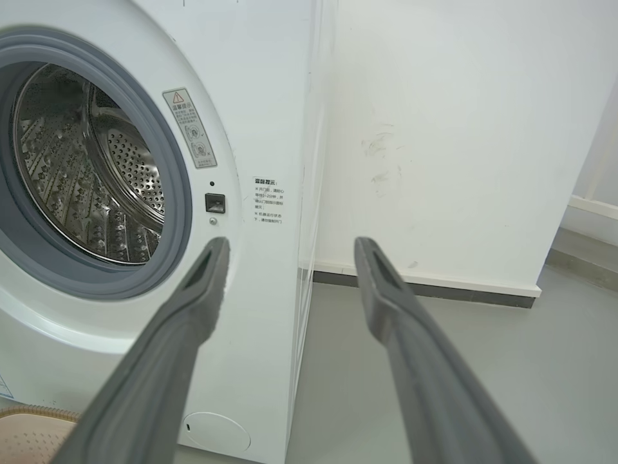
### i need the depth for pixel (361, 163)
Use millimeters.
904 millimeters

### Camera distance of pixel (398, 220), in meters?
0.955 meters

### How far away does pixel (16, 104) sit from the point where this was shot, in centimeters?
41.0 centimeters

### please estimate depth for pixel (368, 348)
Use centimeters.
82.8 centimeters

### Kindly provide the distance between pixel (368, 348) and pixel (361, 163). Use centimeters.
50.1 centimeters

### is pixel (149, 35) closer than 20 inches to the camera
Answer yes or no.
yes

